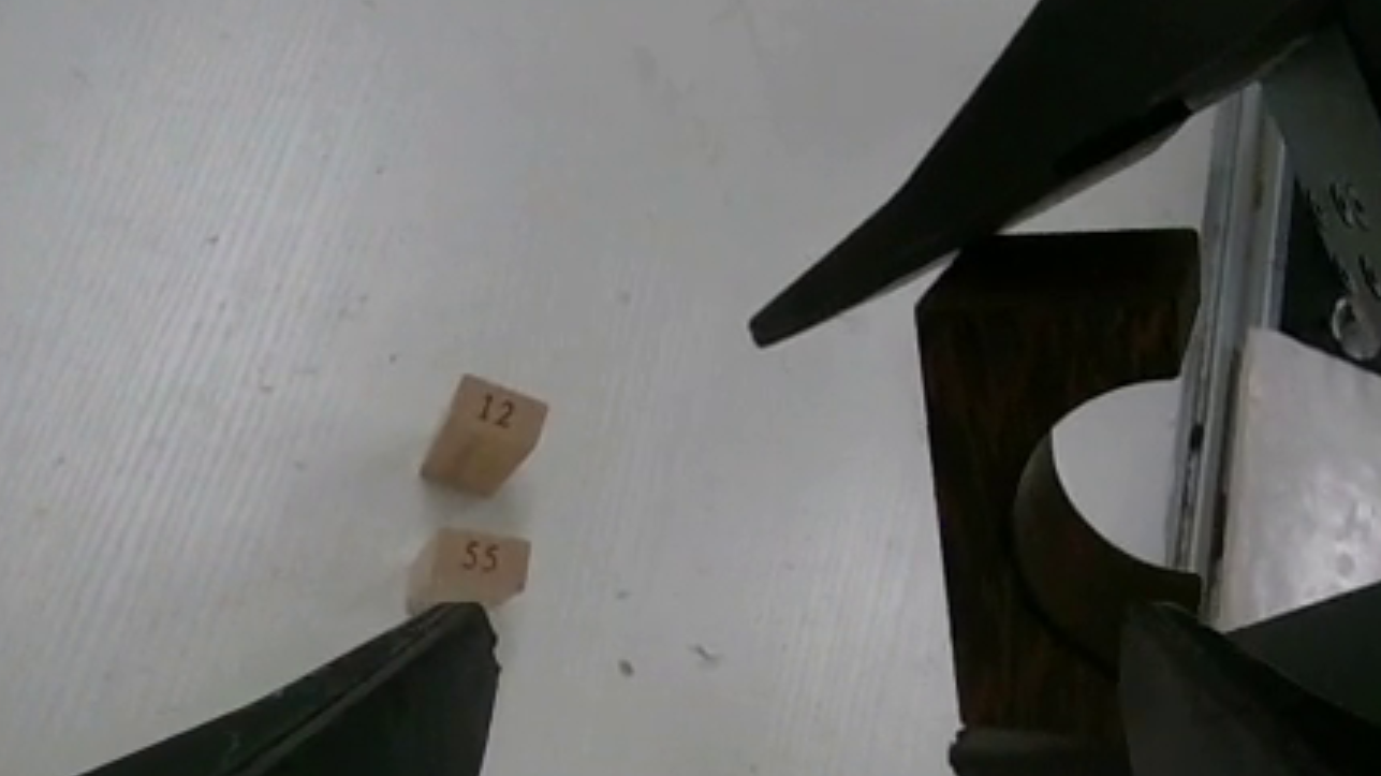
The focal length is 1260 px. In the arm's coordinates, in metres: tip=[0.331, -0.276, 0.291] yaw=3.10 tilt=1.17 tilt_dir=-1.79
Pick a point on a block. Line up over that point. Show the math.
Block: at (490, 429)
Going straight down, the gripper lands at: (477, 744)
Offset right in the picture ~ -0.012 m
Offset up in the picture ~ 0.080 m
Picture right, in the arm's axes = (cos(yaw), sin(yaw)) = (cos(3.10), sin(3.10)) = (-0.999, 0.042)
Picture up, in the arm's axes = (-sin(yaw), cos(yaw)) = (-0.042, -0.999)
Move = offset right * picture right + offset up * picture up = -0.012 * (-0.999, 0.042) + 0.080 * (-0.042, -0.999) = (0.009, -0.080) m
Goal = tip + move = (0.331, -0.276) + (0.009, -0.080) = (0.340, -0.356) m
Length of the move = sqrt(0.009**2 + (-0.080)**2) = 0.081 m
Lined up to begin with (within 0.02 m)? 0.081 >= 0.02, so no
